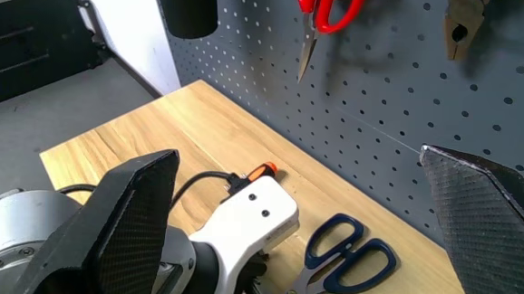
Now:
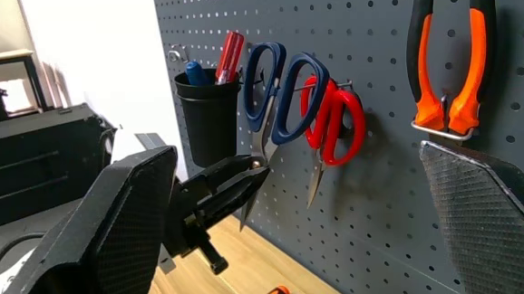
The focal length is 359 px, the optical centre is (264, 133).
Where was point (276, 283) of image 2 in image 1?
[263, 159]
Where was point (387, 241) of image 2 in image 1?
[381, 117]
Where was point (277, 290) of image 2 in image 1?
[265, 166]
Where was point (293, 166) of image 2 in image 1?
[282, 37]
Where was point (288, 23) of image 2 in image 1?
out of view
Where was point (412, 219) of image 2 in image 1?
[412, 94]
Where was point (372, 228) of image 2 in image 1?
[366, 104]
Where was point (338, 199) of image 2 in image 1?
[331, 73]
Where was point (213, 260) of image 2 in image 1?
moved
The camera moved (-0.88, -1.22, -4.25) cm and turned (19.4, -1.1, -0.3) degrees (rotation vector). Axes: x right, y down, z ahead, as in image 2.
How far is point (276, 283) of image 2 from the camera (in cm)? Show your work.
In image 1: (263, 159)
Lens distortion: small
Without the rotation = (263, 159) rotated by (-19.4, 1.1, 0.3) degrees = (270, 289)
Disparity in x = 270 - 276 = -6 px, too small to triangulate
Depth ≈ 50.0 cm
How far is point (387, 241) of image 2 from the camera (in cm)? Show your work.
In image 1: (381, 117)
Lens distortion: small
Without the rotation = (381, 117) rotated by (-19.4, 1.1, 0.3) degrees = (394, 243)
Disparity in x = 394 - 387 = 7 px, too small to triangulate
Depth ≈ 39.3 cm
